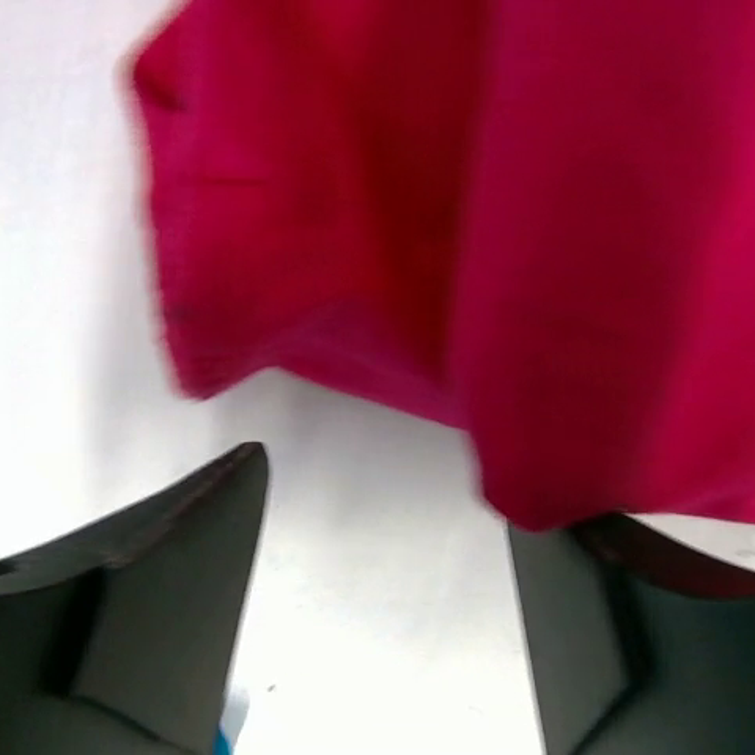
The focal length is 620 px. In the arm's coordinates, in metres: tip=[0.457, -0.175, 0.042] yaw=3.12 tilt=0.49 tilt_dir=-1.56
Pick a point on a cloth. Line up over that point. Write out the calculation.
Cloth: pixel (596, 235)
Where the gripper would land: (387, 432)
Gap right in the picture ≈ 0.035 m
Gap up in the picture ≈ 0.059 m
Picture right, in the arm's axes = (cos(yaw), sin(yaw)) = (cos(3.12), sin(3.12)) = (-1.000, 0.022)
Picture up, in the arm's axes = (-sin(yaw), cos(yaw)) = (-0.022, -1.000)
Move = gap right × picture right + gap up × picture up = 0.035 × (-1.000, 0.022) + 0.059 × (-0.022, -1.000) = (-0.036, -0.058) m
Goal = tip + move = (0.457, -0.175) + (-0.036, -0.058) = (0.421, -0.233) m
Length of the move = √((-0.036)² + (-0.058)²) = 0.068 m
Already lined up (within 0.02 m)? 0.068 ≥ 0.02, so no
